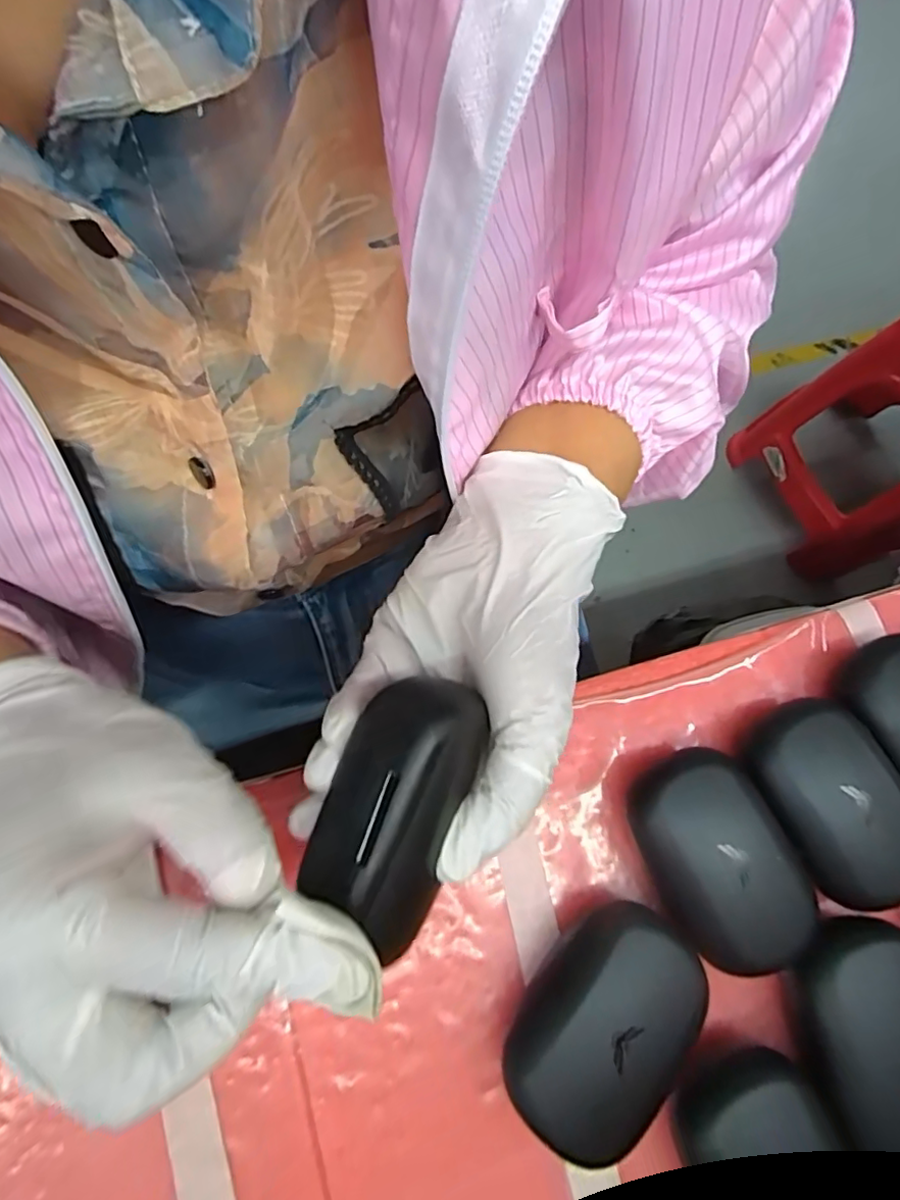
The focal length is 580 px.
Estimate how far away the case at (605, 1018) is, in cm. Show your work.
Edges: (674, 928), (536, 1135)
Actual size: about 9.6 cm
Size in the image = sqrt((674 - 536)^2 + (1135 - 928)^2) = 249 px
Depth = focal length * actual size / size in the image = 580 * 9.6 / 249 = 22.4 cm
